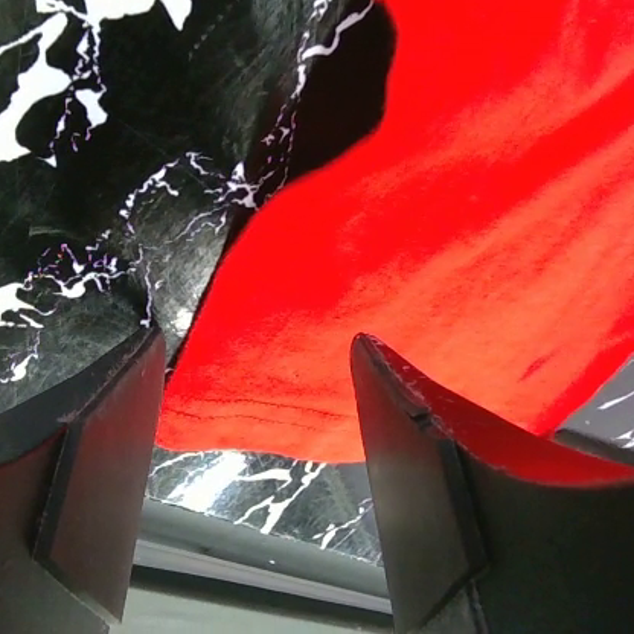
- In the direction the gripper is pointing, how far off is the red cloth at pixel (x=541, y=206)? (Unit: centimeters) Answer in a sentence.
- The red cloth at pixel (x=541, y=206) lies ahead of the gripper tips, along the gripper axis, by 4.2 centimeters.
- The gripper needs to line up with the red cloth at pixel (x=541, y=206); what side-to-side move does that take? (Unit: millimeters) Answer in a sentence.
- The left/right gap between the gripper fingers and the red cloth at pixel (x=541, y=206) measures 80 millimeters to the right.
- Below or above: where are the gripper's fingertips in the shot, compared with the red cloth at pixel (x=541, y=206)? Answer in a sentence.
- The gripper's fingertips appear below the red cloth at pixel (x=541, y=206) in the shot.
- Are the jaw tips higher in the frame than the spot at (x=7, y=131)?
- No.
